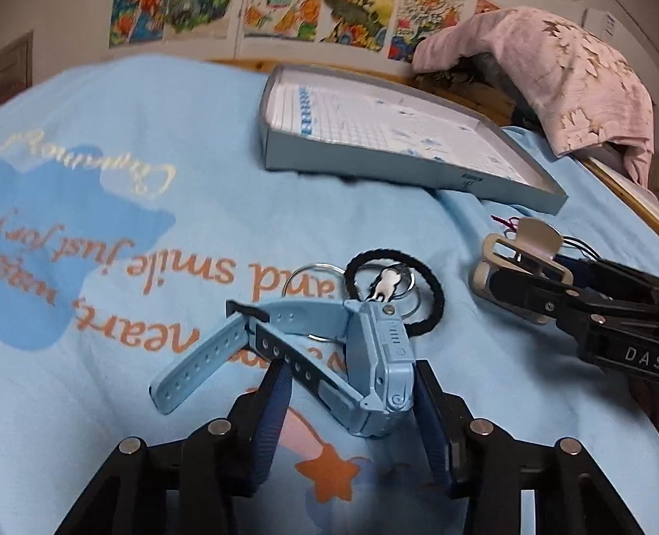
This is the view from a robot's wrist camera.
[request] How big is the depth gap between the point at [537, 55] and the bed sheet at [100, 391], in m? Answer in JSON.
[reply] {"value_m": 0.341}
